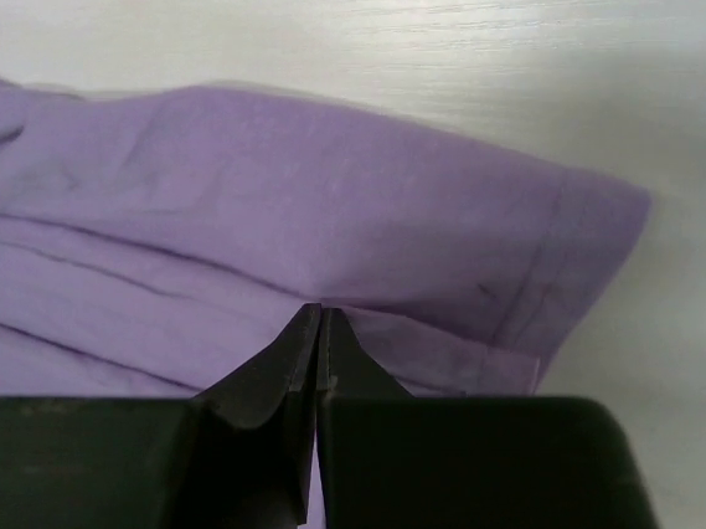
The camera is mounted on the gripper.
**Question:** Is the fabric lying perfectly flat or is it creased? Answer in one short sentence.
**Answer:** It is creased, with several folds running across it.

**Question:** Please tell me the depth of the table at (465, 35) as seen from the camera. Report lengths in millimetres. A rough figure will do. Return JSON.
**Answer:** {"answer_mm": 124}

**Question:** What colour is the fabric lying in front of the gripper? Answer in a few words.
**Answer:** Light purple

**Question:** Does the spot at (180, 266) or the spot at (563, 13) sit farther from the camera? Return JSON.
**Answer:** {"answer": "spot at (180, 266)"}

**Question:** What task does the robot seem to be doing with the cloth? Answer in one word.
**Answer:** Folding

